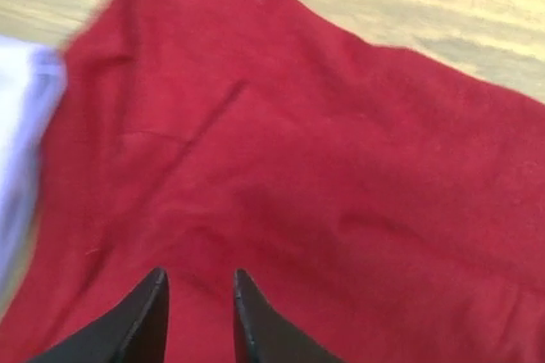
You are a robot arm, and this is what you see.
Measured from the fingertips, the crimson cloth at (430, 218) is 13.3 cm away.
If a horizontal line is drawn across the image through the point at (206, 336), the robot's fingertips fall above it.
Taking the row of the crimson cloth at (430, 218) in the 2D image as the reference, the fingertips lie below it.
